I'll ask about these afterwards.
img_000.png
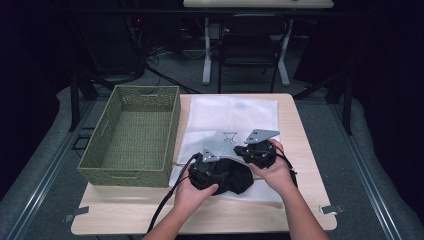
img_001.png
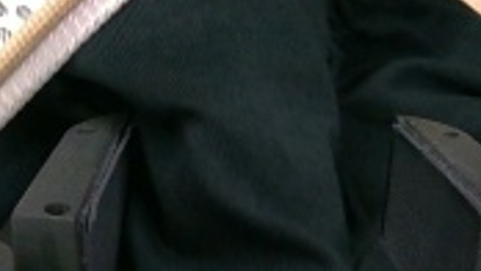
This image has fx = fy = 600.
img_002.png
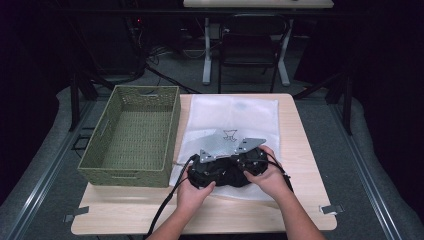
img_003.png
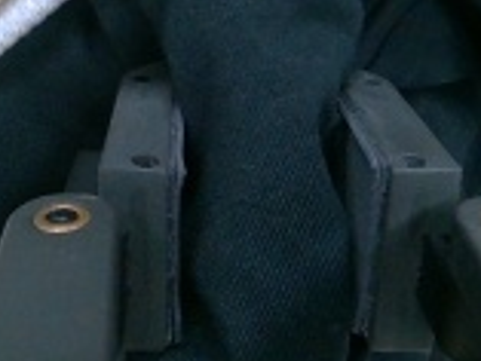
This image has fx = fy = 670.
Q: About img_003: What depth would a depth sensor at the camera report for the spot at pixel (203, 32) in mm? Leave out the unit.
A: 86
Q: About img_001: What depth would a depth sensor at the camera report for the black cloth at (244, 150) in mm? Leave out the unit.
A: 86
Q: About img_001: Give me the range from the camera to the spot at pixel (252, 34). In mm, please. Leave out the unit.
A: 94
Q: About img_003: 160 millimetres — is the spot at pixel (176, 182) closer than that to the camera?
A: Yes.
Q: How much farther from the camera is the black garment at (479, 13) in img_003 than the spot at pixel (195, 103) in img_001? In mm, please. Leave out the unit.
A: 32
